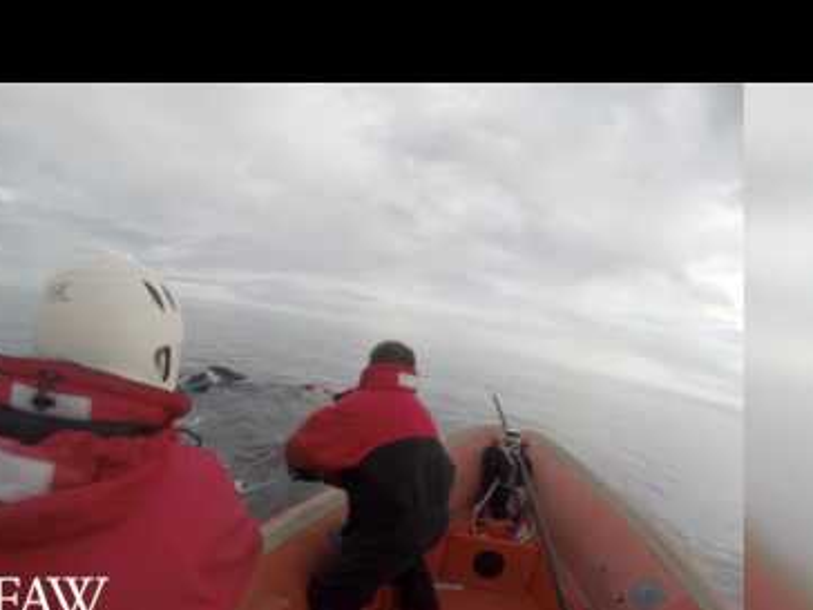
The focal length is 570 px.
Query: Distance, the person in red jacket at pixel 92,503 to the white helmet at pixel 112,322, in centimeters?
Result: 37.6 cm.
Query: camera to point 202,521 distance pls
Answer in centimeters.
Result: 106.1 cm.
Query: Checking: how far is point 383,401 from point 202,521, in centimeters?
Result: 75.1 cm.
Query: What depth would a depth sensor at the camera report for the white helmet, in centimeters?
Result: 113.9 cm.
Query: What distance separates the person in red jacket at pixel 92,503 from the camera, in centimeters?
Result: 95.4 cm.
